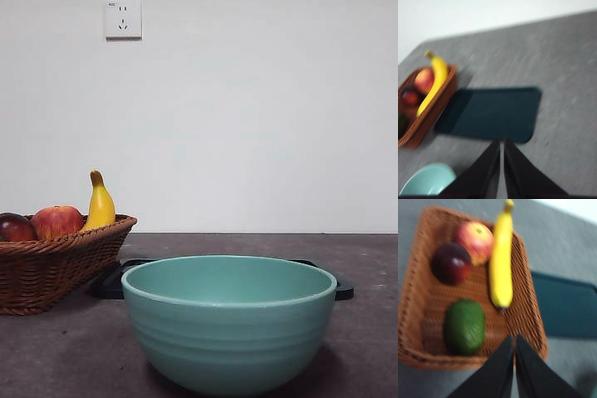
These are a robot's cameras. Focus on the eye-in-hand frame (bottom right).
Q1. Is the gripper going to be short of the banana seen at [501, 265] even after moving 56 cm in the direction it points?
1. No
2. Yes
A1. 1. No

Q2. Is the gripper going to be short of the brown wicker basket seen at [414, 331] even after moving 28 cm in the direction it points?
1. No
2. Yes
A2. 1. No

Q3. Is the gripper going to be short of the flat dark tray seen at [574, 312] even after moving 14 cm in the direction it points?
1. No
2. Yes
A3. 2. Yes

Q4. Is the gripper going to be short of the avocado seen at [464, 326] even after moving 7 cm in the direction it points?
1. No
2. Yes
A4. 2. Yes

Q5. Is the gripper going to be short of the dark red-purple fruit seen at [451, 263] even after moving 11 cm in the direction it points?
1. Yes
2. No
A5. 1. Yes

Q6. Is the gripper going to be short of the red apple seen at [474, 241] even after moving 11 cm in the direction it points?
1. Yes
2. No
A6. 1. Yes

